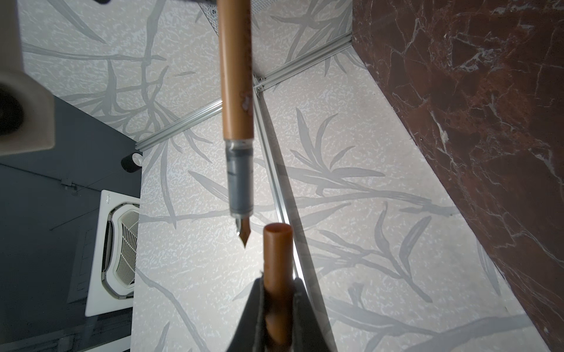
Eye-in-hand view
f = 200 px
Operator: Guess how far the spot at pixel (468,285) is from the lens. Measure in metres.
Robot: 0.410 metres
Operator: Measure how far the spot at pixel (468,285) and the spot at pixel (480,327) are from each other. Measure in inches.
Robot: 2.7 inches
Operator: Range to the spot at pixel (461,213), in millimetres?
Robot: 414 millimetres
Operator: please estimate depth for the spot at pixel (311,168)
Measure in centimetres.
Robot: 61.4 centimetres
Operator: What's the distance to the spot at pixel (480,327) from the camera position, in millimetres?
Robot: 384 millimetres
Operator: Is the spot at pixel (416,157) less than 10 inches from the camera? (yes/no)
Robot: No
